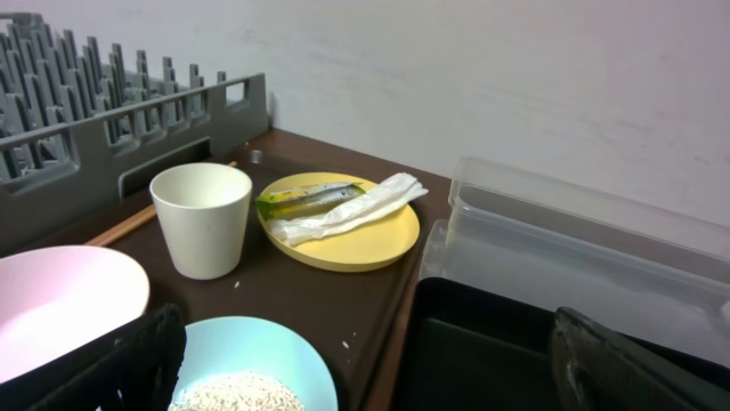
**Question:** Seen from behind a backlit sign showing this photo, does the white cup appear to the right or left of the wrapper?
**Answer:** Right.

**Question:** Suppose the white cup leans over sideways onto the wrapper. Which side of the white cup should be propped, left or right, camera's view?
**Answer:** Right.

